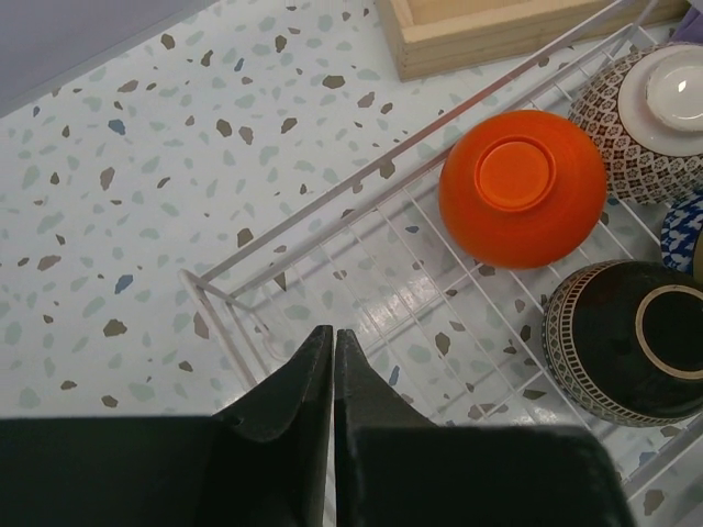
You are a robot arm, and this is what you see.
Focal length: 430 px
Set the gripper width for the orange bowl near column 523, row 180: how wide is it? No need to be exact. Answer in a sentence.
The physical width of the orange bowl near column 523, row 180 comes out to 11 centimeters.
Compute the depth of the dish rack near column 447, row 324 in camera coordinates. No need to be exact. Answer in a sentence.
The dish rack near column 447, row 324 lies at roughly 35 centimeters from the camera.
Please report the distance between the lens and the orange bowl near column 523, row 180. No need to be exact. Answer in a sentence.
The orange bowl near column 523, row 180 is at a depth of 26 centimeters.
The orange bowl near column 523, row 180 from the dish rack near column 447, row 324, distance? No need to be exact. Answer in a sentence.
A string stretched from the orange bowl near column 523, row 180 to the dish rack near column 447, row 324 would measure 14 centimeters.
